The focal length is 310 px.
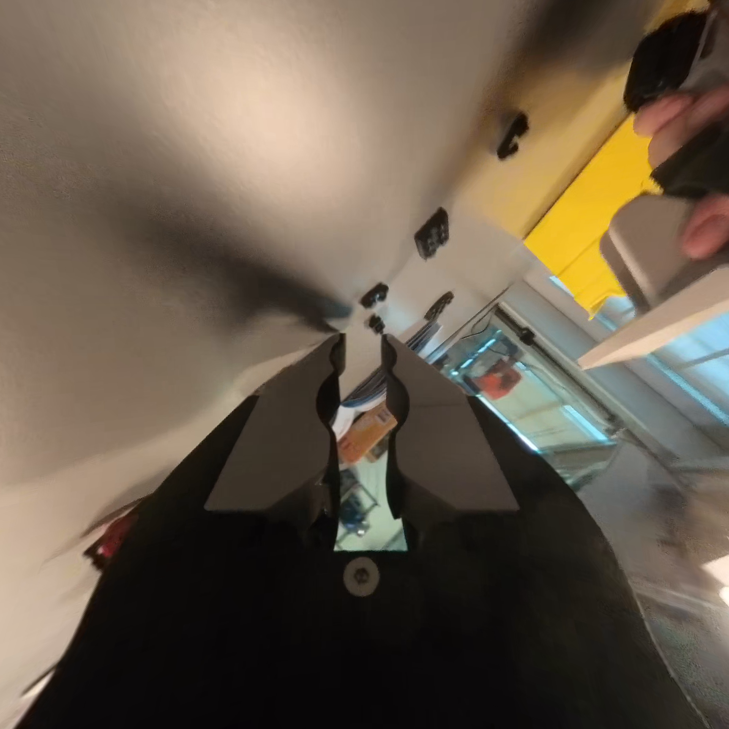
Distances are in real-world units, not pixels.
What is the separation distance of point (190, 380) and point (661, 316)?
185 mm

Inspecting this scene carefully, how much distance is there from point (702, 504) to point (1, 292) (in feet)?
13.28

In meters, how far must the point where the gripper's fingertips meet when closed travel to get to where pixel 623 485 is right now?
3.73

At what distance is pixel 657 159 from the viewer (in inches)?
5.74

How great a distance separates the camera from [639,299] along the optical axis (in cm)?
15.4

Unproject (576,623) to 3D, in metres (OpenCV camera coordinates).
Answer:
(0.031, 0.038, 0.045)

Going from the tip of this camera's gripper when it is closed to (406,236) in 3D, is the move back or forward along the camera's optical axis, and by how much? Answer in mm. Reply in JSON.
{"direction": "back", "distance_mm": 29}

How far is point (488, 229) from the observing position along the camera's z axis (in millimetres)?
202

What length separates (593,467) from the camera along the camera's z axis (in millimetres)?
3460

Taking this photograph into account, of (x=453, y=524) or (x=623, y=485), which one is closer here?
(x=453, y=524)

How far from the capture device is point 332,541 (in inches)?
10.85

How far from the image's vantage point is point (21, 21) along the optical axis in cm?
3.0

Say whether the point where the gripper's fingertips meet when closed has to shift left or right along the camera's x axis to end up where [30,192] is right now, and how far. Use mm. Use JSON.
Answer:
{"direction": "left", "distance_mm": 43}

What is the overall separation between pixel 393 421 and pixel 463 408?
1.298 ft

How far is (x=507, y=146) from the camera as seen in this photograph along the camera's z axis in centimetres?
11.9

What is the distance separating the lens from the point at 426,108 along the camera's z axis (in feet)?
0.25

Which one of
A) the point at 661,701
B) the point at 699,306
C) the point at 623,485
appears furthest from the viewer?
the point at 623,485

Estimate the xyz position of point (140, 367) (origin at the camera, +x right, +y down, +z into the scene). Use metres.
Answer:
(-0.056, 0.001, 0.077)

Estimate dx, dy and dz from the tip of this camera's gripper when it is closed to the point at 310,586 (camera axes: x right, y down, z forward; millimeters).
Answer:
(-8, 49, -104)

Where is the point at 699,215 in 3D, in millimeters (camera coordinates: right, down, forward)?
(132, -58, 120)

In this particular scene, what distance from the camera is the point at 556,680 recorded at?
0.131 feet

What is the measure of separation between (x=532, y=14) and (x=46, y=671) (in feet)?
1.75

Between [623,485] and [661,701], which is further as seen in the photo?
[623,485]

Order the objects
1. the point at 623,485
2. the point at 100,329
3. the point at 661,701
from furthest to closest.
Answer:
the point at 623,485
the point at 100,329
the point at 661,701

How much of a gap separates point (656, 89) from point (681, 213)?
64mm

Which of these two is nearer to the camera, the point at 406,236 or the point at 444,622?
the point at 444,622

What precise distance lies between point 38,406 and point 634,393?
3.98 meters
